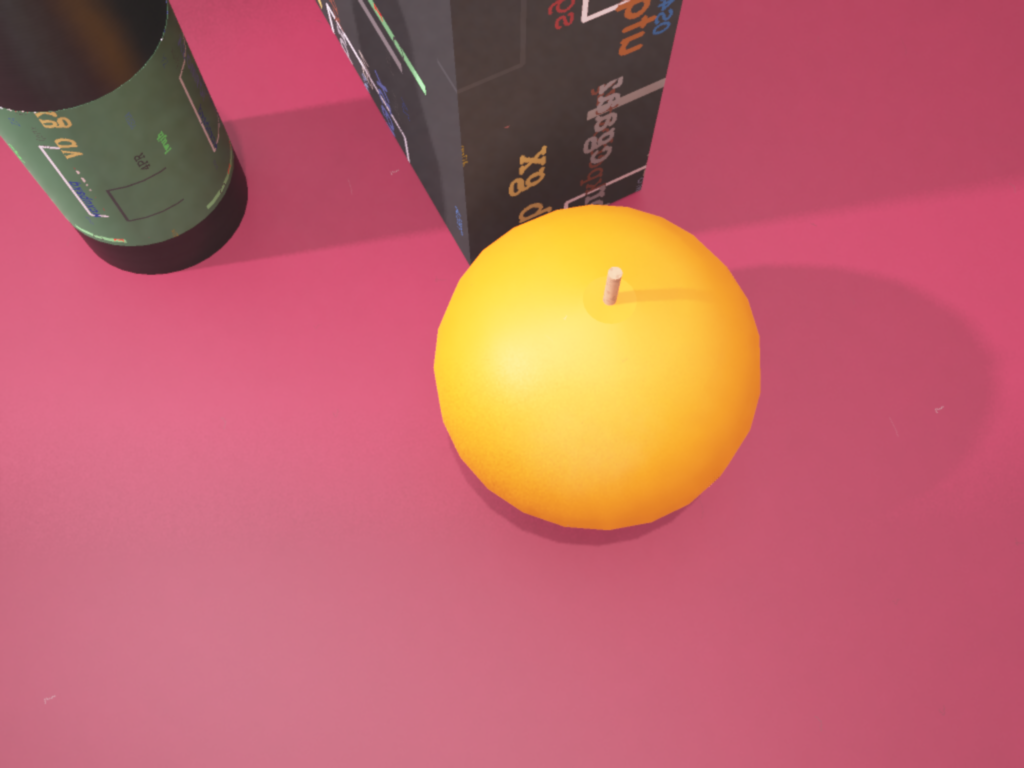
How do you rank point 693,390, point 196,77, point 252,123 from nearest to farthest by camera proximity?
point 693,390 < point 196,77 < point 252,123

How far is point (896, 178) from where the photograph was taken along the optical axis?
0.265 meters

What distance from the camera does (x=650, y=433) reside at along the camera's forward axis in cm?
17.7

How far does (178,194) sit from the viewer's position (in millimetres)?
229

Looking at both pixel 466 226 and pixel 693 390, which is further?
pixel 466 226

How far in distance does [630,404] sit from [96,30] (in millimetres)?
123

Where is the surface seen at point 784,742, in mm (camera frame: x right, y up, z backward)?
(59, -78, -209)

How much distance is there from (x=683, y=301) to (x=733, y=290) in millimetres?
16

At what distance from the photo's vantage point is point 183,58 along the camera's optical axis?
21.0 cm

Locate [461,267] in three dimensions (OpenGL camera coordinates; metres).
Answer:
(-0.013, 0.031, -0.254)

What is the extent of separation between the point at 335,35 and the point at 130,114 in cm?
9.9

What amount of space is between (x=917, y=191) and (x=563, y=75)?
4.67 inches

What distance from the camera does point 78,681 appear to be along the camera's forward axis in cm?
21.4

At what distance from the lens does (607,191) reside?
0.254 meters

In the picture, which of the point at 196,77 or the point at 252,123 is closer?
the point at 196,77

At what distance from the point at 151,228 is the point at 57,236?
0.042 meters

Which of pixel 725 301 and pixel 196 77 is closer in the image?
pixel 725 301

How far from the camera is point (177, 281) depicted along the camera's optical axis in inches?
9.93

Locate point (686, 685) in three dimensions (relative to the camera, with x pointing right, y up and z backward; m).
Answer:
(0.039, -0.067, -0.214)

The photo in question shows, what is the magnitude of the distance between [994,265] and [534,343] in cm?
14.7

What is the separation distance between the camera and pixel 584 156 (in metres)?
0.232

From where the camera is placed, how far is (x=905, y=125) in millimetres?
271

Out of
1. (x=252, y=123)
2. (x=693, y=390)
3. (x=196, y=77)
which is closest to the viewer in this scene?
(x=693, y=390)
